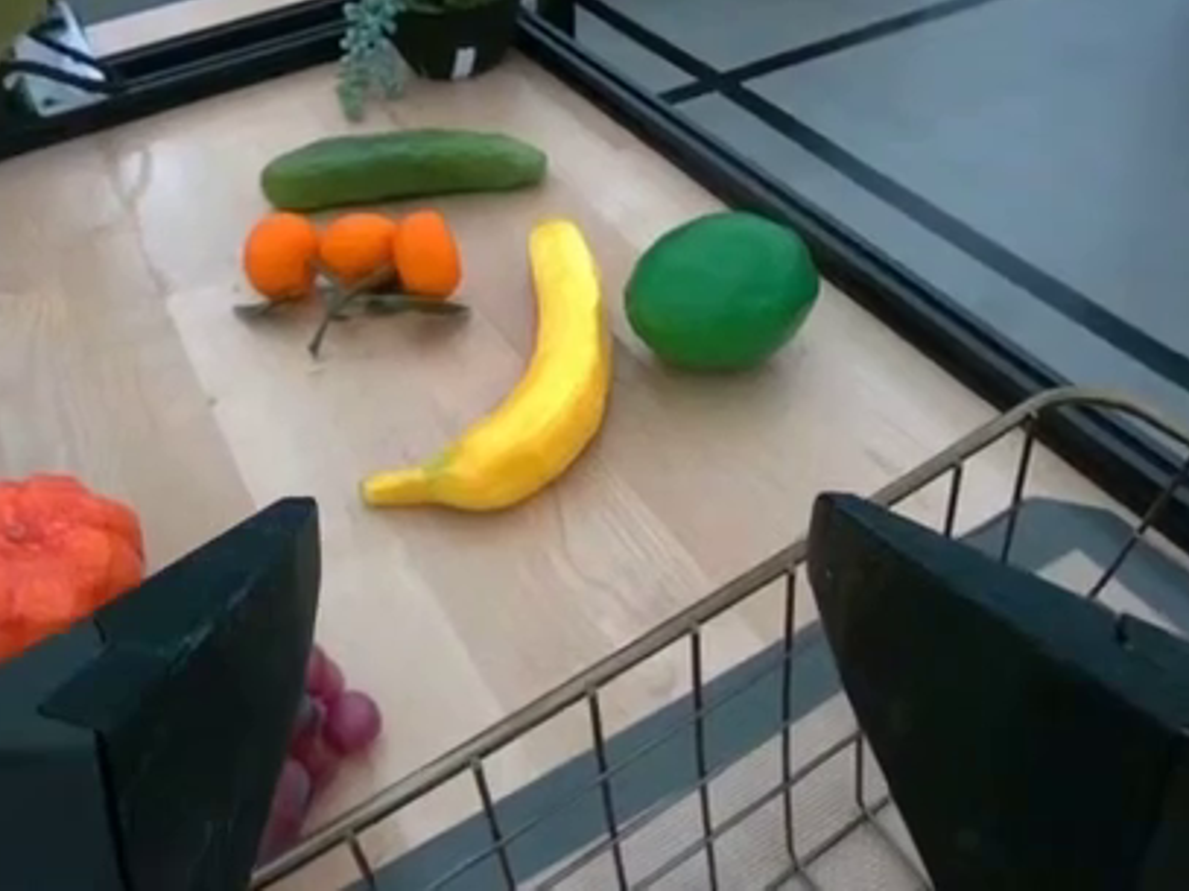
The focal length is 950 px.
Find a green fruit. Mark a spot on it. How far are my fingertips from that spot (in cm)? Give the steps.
Where the fingertips would meet: at (563, 530), depth ≈ 10.9 cm
Green fruit: at (723, 278), depth ≈ 39.5 cm
Ahead = object depth − fingertip depth = 39.5 − 10.9 = 28.6 cm
Right of the fingertips ≈ 9.5 cm
Down from the fingertips ≈ -5.6 cm
Distance = √(ahead² + right² + down²) = √(28.6² + 9.5² + (-5.6)²) = 30.7 cm
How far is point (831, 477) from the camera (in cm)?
38.5
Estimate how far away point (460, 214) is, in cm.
54.1
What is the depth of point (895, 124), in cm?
213.6
